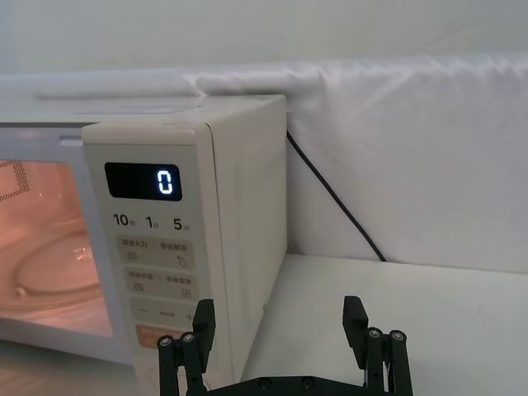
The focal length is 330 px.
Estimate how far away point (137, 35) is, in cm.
58.2
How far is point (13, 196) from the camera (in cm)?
51.8
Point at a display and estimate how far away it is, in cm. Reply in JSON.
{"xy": [130, 181], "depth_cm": 20.6}
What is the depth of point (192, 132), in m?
0.19
